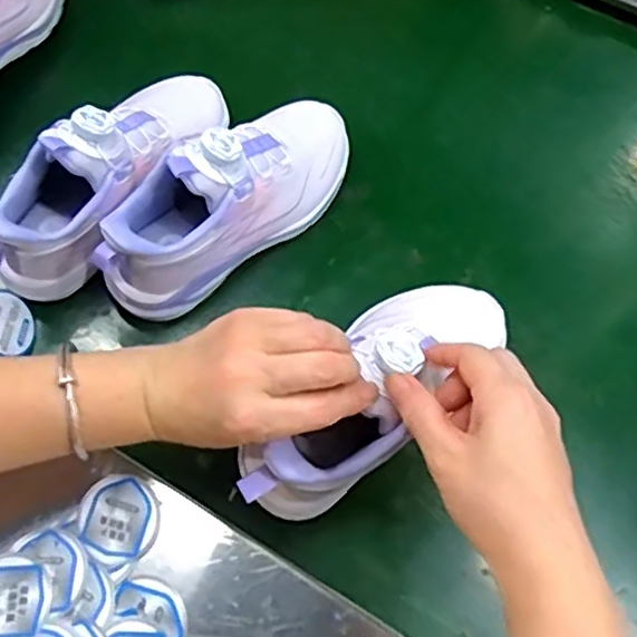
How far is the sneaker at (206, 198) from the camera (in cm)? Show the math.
Opposite edges: (104, 282), (341, 115)
Actual size across the view ≈ 20.7 cm
Apparent size = √((341 − 104)² + (282 − 115)²) = 290 px
Focal length ≈ 700 px
Distance from the camera = focal length × actual size ÷ apparent size = 700 × 20.7 ÷ 290 = 50.0 cm
